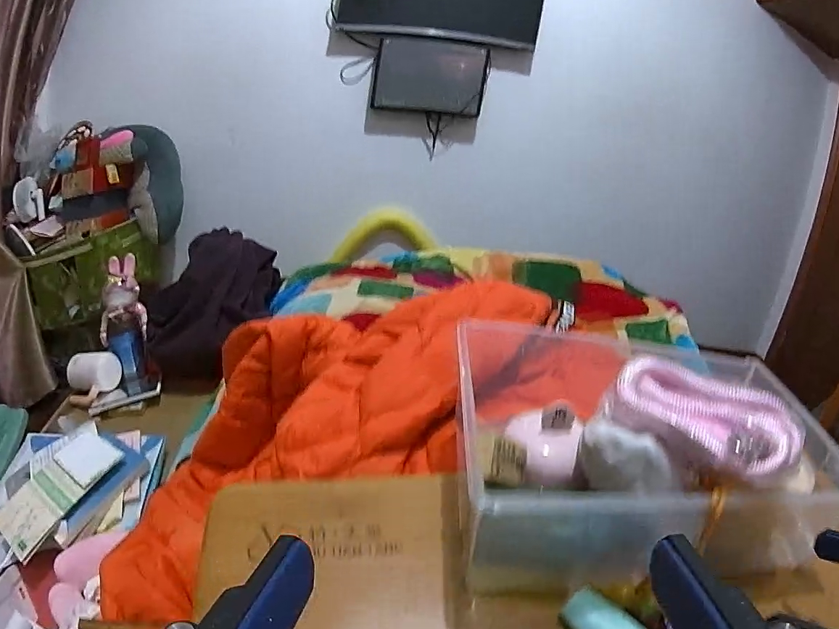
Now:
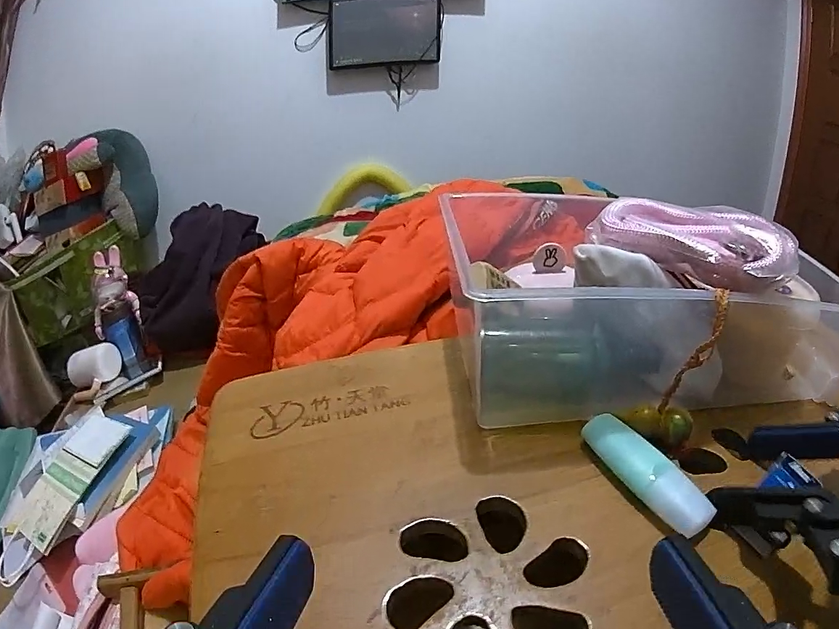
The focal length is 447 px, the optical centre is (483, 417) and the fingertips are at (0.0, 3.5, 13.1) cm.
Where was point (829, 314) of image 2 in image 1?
[822, 504]
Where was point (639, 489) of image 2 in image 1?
out of view
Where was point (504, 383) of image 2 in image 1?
[495, 549]
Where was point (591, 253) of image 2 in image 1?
[599, 439]
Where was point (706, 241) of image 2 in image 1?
[715, 429]
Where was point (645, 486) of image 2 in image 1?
out of view
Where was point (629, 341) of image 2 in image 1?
[621, 525]
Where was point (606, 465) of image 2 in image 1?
out of view
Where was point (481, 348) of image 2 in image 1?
[478, 520]
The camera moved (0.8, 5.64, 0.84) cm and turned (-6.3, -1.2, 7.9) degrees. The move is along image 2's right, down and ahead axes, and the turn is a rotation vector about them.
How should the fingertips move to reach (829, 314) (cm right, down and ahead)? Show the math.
Same point in image 1: (822, 504)
Lens distortion: too large to triangulate
Estimated depth ~ 18.7 cm
Right of the camera ~ 19.2 cm
Down from the camera ~ -5.7 cm
Offset = (right, down, depth) - fingertips = (19.2, -5.7, 18.7) - (0.0, 3.5, 13.1) = (19.2, -9.2, 5.6) cm
If I closed now, would that point be between the fingertips? no
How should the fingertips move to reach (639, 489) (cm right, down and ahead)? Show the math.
Same point in image 1: out of view, so can't triangulate
Estimated depth ~ 17.9 cm
Right of the camera ~ 6.6 cm
Down from the camera ~ 3.1 cm
Offset = (right, down, depth) - fingertips = (6.6, 3.1, 17.9) - (0.0, 3.5, 13.1) = (6.6, -0.4, 4.8) cm
If I closed now, would that point be between the fingertips? no
